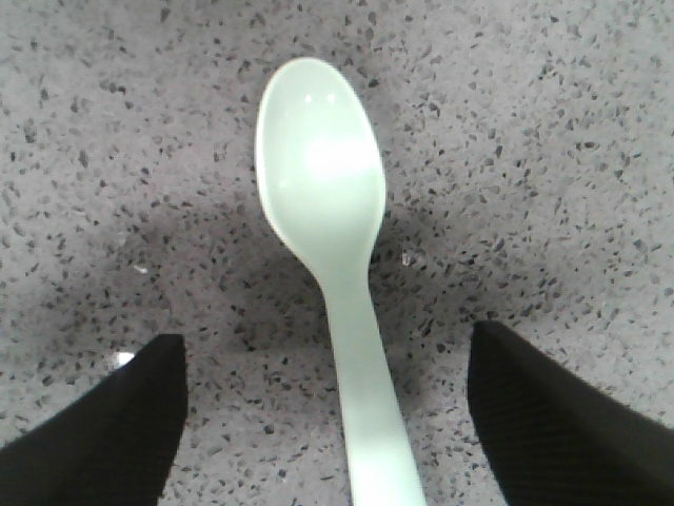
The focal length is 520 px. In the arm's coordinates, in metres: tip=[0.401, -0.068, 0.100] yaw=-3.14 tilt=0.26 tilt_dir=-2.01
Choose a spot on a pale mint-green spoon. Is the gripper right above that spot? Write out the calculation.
Pale mint-green spoon: pixel (320, 199)
Spot straight below the gripper: (311, 323)
Error right in the picture ≈ 0.001 m
Error up in the picture ≈ 0.036 m
Picture right, in the arm's axes = (cos(yaw), sin(yaw)) = (cos(-3.14), sin(-3.14)) = (-1.000, -0.002)
Picture up, in the arm's axes = (-sin(yaw), cos(yaw)) = (0.002, -1.000)
Move = error right × picture right + error up × picture up = 0.001 × (-1.000, -0.002) + 0.036 × (0.002, -1.000) = (-0.001, -0.036) m
New position = tip + move = (0.401, -0.068) + (-0.001, -0.036) = (0.400, -0.104) m
Length of the move = √((-0.001)² + (-0.036)²) = 0.036 m
Lined up (within 0.02 m)? 0.036 ≥ 0.02, so no
